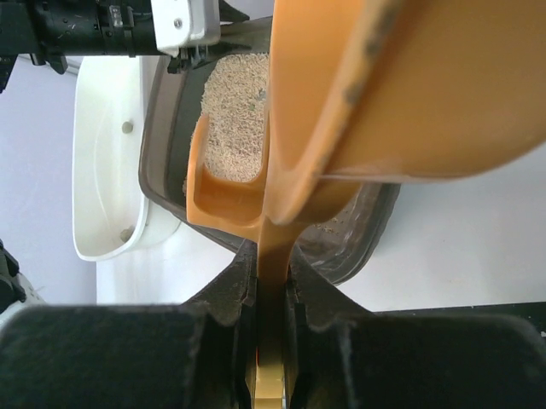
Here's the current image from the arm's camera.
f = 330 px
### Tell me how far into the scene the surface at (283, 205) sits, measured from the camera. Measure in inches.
3.5 in

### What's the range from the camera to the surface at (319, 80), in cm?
7.5 cm

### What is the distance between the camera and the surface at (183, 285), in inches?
21.8 in

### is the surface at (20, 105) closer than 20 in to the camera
No

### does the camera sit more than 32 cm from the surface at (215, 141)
Yes

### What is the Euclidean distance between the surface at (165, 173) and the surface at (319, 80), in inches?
16.6 in

